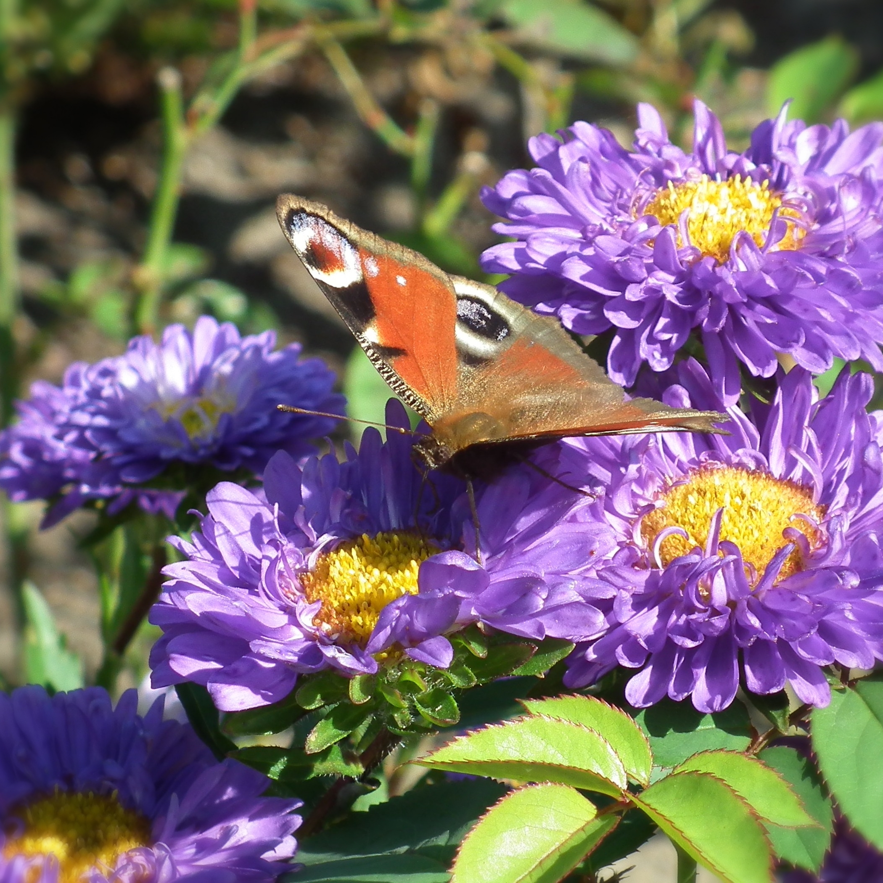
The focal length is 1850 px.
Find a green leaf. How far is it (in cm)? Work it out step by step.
Pixel: (535, 754)
Opposite edges: (422, 759), (623, 765)
Size in the image = sqrt((623 - 422)^2 + (765 - 759)^2) = 201 px
Physical size: about 2.0 cm
Depth = focal length * physical size / size in the image = 1850 * 2.0 / 201 = 18.4 cm
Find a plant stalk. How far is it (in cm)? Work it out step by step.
Pixel: (162, 203)
Opposite edges: (147, 332), (177, 71)
Size in the image = sqrt((177 - 147)^2 + (332 - 71)^2) = 263 px
Physical size: about 4.4 cm
Depth = focal length * physical size / size in the image = 1850 * 4.4 / 263 = 31.0 cm
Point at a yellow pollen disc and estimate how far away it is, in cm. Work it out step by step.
Pixel: (741, 516)
Opposite edges: (646, 514), (823, 516)
Size in the image = sqrt((823 - 646)^2 + (516 - 514)^2) = 177 px
Physical size: about 2.0 cm
Depth = focal length * physical size / size in the image = 1850 * 2.0 / 177 = 20.9 cm
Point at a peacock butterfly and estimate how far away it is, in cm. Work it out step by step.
Pixel: (463, 348)
Opposite edges: (278, 225), (714, 432)
Size in the image = sqrt((714 - 278)^2 + (432 - 225)^2) = 483 px
Physical size: about 5.8 cm
Depth = focal length * physical size / size in the image = 1850 * 5.8 / 483 = 22.2 cm
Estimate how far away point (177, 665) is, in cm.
19.0
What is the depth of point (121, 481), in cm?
23.4
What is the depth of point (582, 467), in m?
0.205
